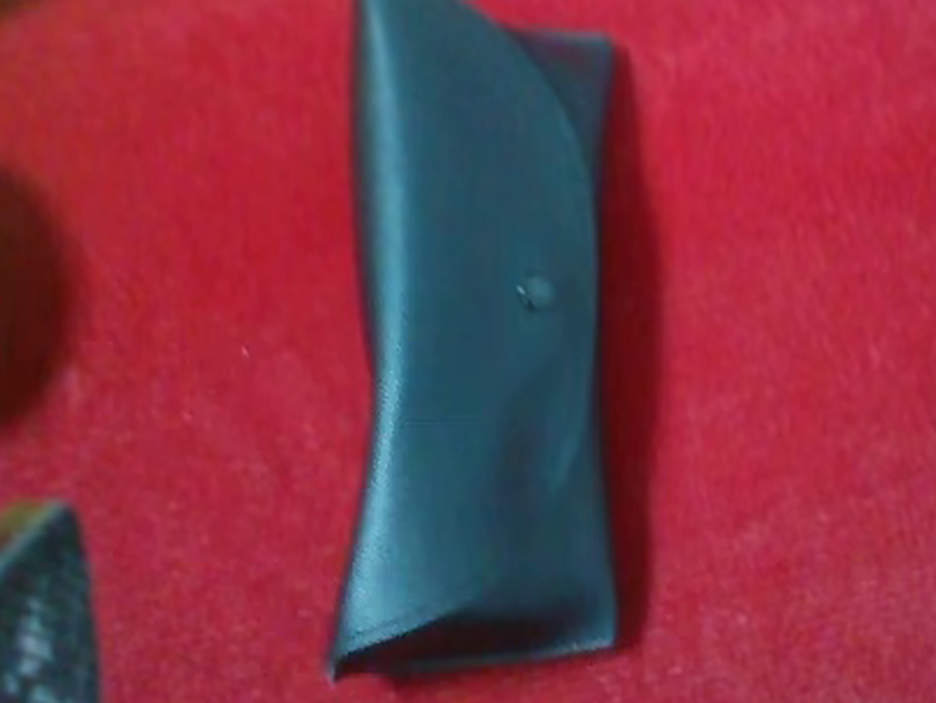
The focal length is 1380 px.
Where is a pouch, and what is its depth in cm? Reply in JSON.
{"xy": [489, 335], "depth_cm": 33.3}
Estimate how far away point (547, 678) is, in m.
0.341
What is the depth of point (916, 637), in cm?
33.8
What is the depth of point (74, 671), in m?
0.116
